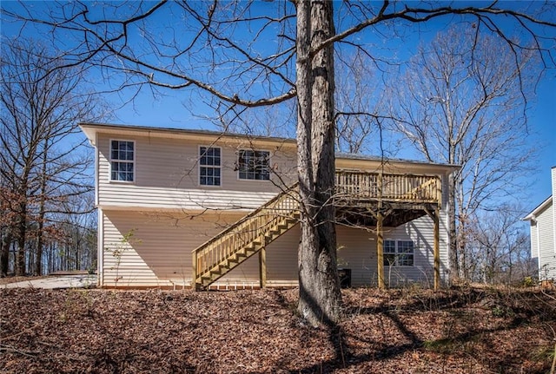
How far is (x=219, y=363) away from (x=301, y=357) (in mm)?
1290

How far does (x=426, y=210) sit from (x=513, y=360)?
308 inches

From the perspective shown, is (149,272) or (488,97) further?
(488,97)

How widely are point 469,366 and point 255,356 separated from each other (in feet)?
10.9

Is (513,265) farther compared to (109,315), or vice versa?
(513,265)

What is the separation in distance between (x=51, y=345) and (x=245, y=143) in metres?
9.38

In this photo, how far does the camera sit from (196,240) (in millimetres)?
15648

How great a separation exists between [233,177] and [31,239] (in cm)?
1520

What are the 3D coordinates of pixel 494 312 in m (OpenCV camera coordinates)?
(4.65, 2.70, 9.62)

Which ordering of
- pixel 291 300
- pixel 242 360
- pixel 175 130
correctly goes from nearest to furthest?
1. pixel 242 360
2. pixel 291 300
3. pixel 175 130

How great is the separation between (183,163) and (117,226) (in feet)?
10.0

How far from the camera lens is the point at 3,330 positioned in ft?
24.6

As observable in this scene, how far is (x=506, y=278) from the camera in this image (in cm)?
1109

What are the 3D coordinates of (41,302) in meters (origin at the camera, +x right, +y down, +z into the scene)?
(-4.86, 2.37, 9.20)

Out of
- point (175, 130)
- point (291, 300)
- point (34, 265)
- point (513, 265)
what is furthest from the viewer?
point (34, 265)

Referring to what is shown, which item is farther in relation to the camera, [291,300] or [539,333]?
[291,300]

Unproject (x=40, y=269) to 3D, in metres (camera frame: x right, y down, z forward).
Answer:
(-12.85, 4.46, 24.23)

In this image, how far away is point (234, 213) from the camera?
15.9 m

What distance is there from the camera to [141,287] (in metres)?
14.7

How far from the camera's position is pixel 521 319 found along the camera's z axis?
30.6 ft

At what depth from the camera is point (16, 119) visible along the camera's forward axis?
2284cm

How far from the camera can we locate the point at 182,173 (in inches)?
613

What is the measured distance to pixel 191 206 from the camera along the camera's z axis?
1527cm
